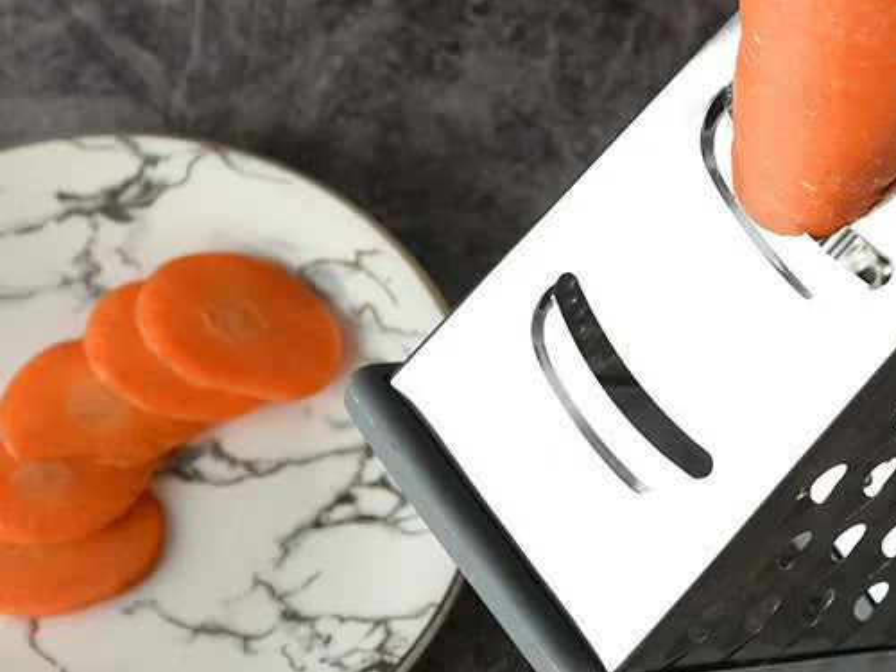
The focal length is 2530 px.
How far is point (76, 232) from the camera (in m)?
0.634
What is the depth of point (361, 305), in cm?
62.9
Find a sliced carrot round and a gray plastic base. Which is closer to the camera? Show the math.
Sliced carrot round: pixel (239, 327), depth ≈ 61.1 cm
Gray plastic base: pixel (547, 613), depth ≈ 51.7 cm
Depths: 51.7 < 61.1
Answer: gray plastic base
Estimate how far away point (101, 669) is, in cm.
60.4
